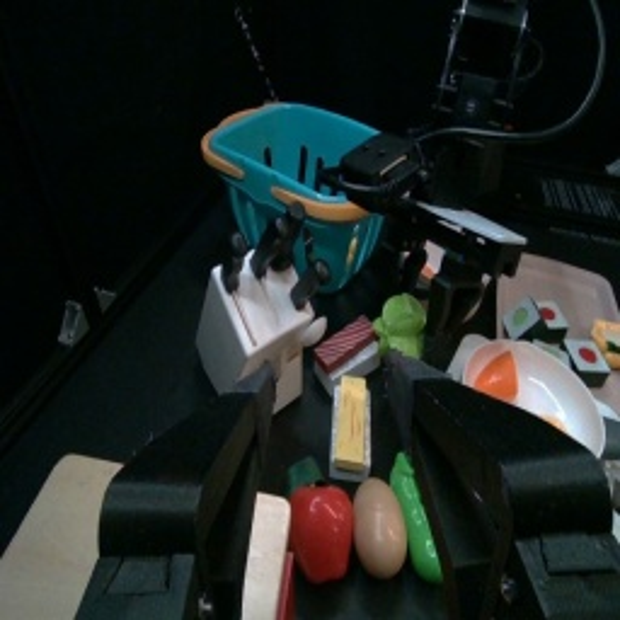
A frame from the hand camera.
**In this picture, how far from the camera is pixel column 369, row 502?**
30.6 centimetres.

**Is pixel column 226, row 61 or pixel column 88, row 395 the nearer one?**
Pixel column 88, row 395.

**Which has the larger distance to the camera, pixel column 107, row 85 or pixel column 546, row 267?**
Pixel column 546, row 267.

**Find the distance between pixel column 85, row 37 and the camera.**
39.8 centimetres.

